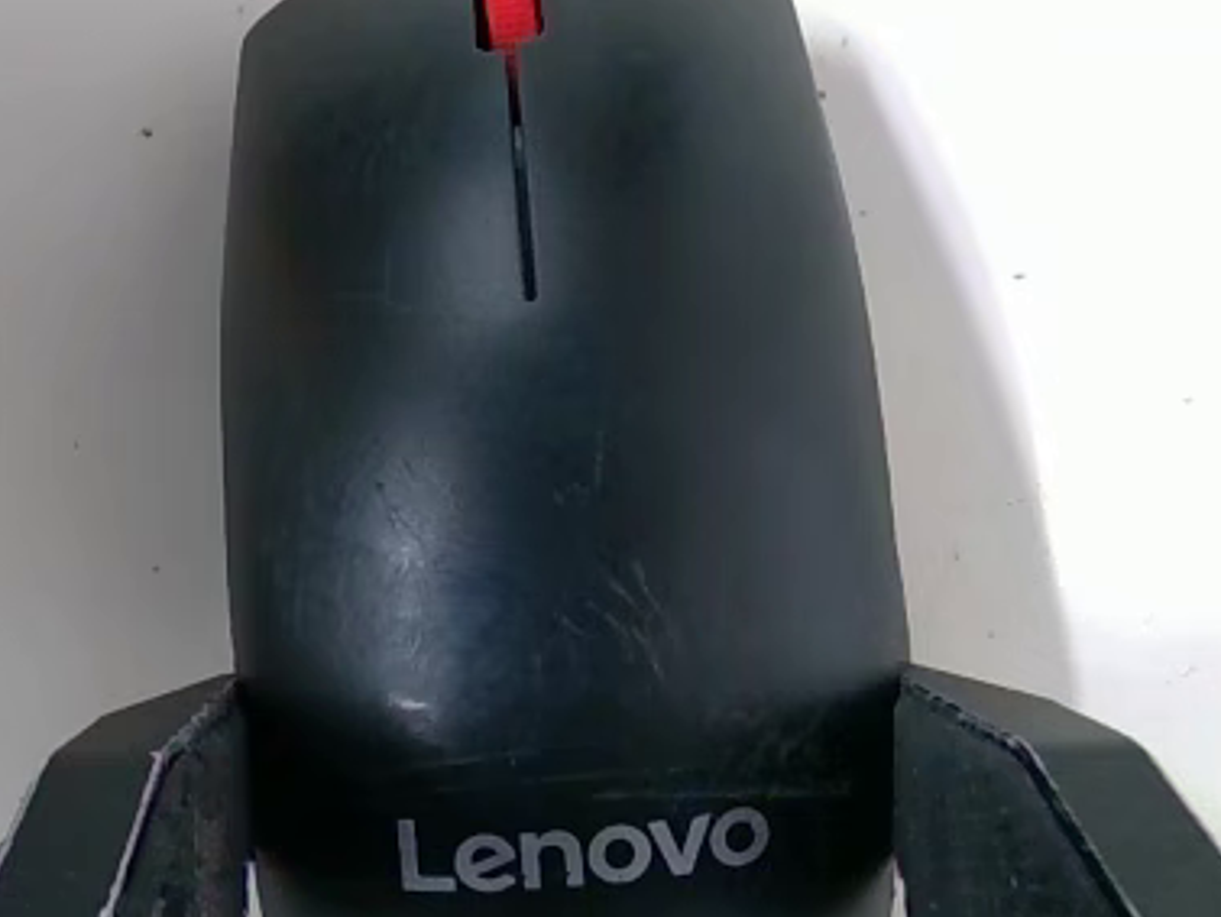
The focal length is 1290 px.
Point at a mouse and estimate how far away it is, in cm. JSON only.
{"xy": [571, 597], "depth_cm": 8.9}
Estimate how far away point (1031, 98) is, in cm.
12.8
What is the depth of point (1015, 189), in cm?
12.7
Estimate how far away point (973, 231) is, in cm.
12.6
